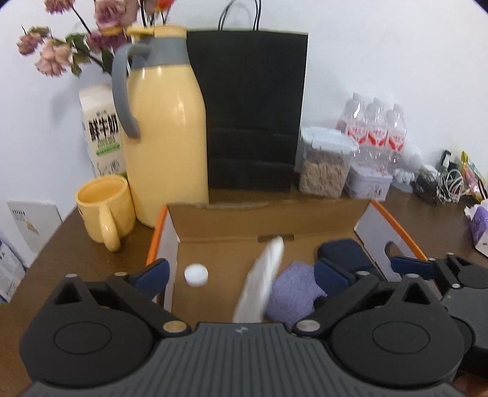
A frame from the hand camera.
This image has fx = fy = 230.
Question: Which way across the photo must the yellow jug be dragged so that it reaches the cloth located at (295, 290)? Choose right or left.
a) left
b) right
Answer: b

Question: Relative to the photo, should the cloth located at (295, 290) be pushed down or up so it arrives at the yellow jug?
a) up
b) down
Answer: a

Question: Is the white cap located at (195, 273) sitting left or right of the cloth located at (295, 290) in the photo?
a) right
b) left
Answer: b

